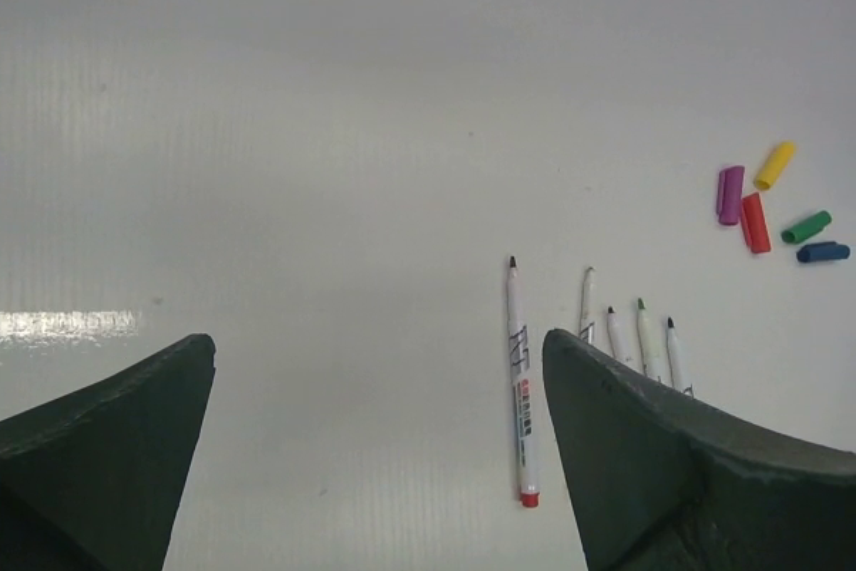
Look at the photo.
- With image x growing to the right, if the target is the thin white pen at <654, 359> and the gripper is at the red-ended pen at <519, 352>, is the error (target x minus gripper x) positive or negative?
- positive
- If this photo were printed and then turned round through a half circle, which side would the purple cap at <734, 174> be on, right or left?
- left
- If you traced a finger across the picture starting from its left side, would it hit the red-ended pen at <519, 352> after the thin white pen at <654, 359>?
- no
